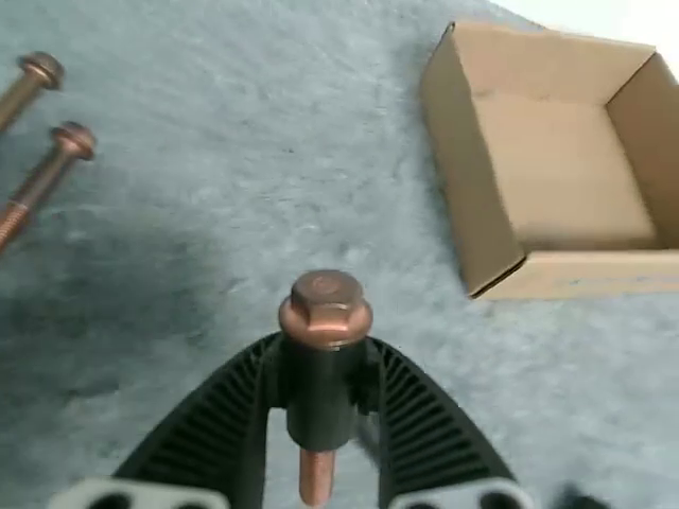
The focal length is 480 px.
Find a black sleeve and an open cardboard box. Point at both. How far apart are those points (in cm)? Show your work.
Black sleeve: at (320, 407), depth ≈ 11.2 cm
Open cardboard box: at (552, 159), depth ≈ 31.9 cm
Offset across the image ≈ 17.2 cm
Depth offset = 31.9 - 11.2 = 20.7 cm
Straight-line distance = sqrt(offset across the image^2 + depth offset^2) = sqrt(17.2^2 + 20.7^2) = 26.9 cm
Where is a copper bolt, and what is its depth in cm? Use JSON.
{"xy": [326, 308], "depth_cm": 10.0}
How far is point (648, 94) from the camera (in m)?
0.32
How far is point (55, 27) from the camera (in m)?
0.26
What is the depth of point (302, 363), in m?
0.11
